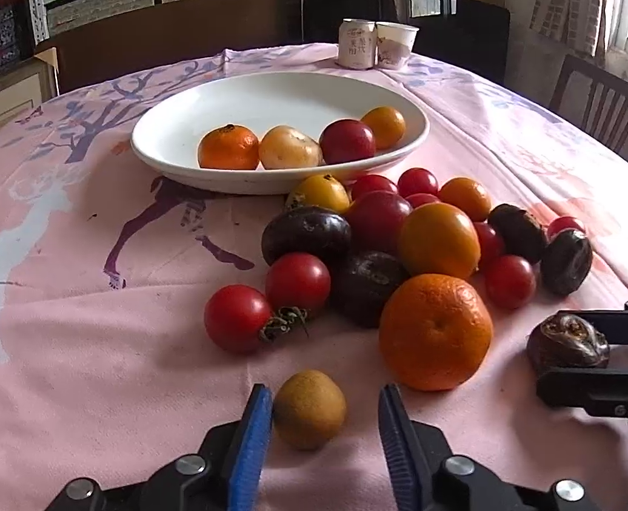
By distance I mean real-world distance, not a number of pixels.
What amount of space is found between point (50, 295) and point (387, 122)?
27.6 cm

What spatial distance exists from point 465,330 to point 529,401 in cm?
5.3

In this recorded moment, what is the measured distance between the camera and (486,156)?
1.082 ft

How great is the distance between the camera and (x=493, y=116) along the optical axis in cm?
42.2

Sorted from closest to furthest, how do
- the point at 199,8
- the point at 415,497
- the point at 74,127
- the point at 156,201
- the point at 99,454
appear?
the point at 415,497, the point at 99,454, the point at 156,201, the point at 74,127, the point at 199,8

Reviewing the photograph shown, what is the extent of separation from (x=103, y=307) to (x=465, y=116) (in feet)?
1.425

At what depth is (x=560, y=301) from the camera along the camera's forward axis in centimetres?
18.3

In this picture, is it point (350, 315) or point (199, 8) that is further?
point (199, 8)

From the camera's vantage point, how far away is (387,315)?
14.0cm

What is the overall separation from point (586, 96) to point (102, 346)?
114.0cm

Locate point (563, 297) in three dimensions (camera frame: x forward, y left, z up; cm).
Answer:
(18.6, -14.9, -2.0)

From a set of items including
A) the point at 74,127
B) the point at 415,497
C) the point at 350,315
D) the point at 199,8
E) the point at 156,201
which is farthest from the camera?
the point at 199,8

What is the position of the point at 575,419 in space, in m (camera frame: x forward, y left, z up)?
(0.123, -0.116, -0.068)

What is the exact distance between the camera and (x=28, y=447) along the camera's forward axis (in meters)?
0.114

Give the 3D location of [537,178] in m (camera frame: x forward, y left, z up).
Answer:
(0.307, -0.212, 0.080)

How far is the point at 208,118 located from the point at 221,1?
41.28 inches

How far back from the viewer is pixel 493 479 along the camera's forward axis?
2.48 inches

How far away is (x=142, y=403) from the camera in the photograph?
0.138 meters

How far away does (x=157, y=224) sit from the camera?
23.8cm

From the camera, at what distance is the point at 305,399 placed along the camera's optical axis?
117mm

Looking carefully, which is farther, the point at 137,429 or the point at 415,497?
the point at 137,429

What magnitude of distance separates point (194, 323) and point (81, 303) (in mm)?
75

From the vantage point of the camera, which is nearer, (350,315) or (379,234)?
(350,315)
